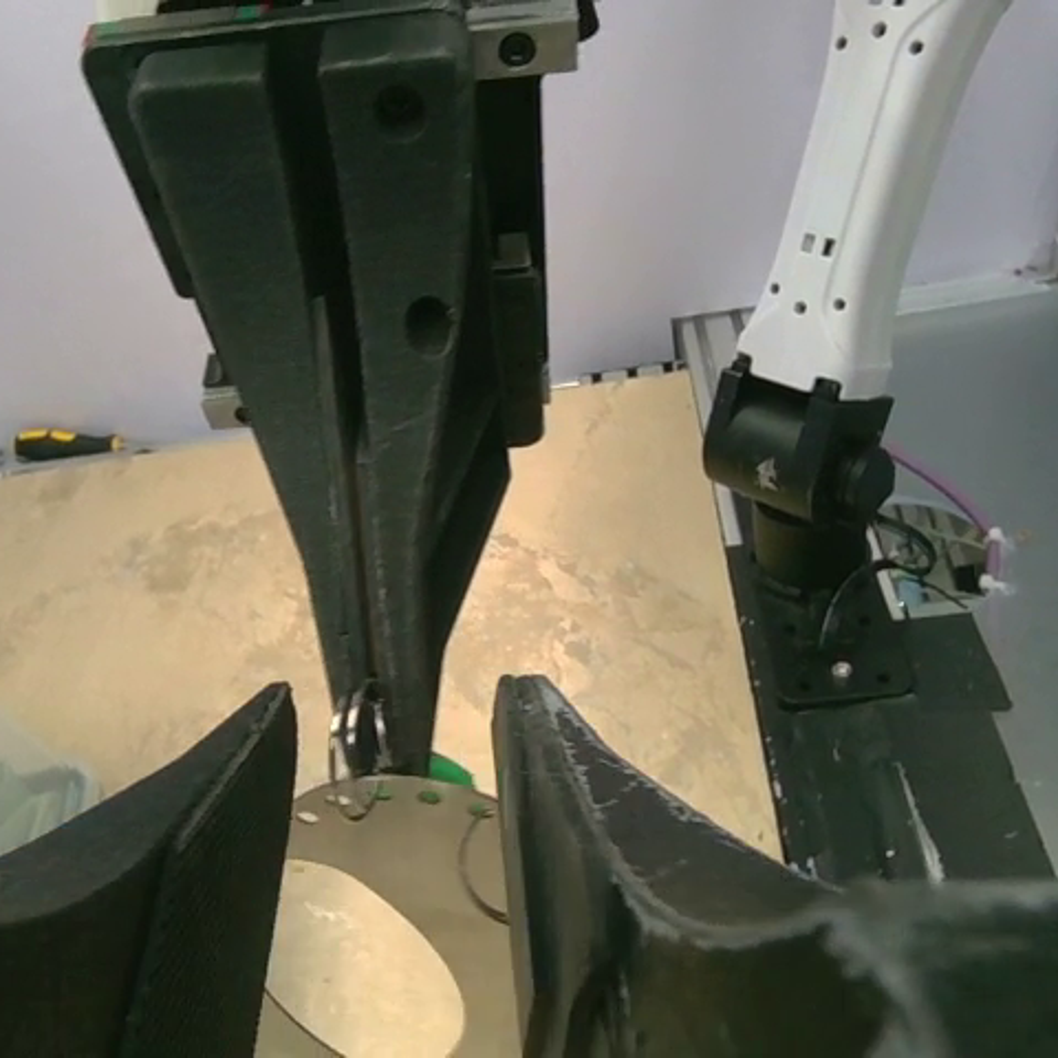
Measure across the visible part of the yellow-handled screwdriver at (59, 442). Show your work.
True size: about 10.0 cm
Endpoints: (14, 448), (117, 435)
Size in pixels = sqrt((117 - 14)^2 + (448 - 435)^2) = 104 px
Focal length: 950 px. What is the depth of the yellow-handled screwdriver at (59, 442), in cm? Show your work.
Depth = focal length * true size / size in pixels = 950 * 10.0 / 104 = 91.3 cm
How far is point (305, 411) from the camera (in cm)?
15.7
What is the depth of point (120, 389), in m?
0.881
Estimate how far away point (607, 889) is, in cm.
7.5
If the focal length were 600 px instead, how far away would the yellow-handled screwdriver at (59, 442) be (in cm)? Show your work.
Depth = focal length * true size / size in pixels = 600 * 10.0 / 104 = 57.7 cm
